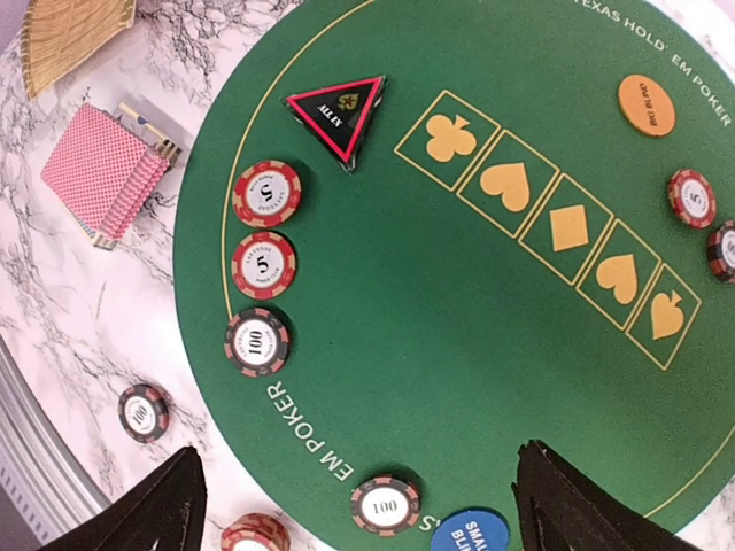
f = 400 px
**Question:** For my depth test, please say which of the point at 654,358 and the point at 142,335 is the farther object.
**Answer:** The point at 142,335.

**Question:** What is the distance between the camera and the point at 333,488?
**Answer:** Approx. 0.212 m.

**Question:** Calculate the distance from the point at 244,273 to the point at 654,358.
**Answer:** Approx. 0.262 m.

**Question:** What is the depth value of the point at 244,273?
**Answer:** Approx. 0.228 m.

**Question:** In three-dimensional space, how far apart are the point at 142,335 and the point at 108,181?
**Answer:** Approx. 0.104 m.

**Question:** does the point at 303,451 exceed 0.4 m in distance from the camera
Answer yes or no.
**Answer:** No.

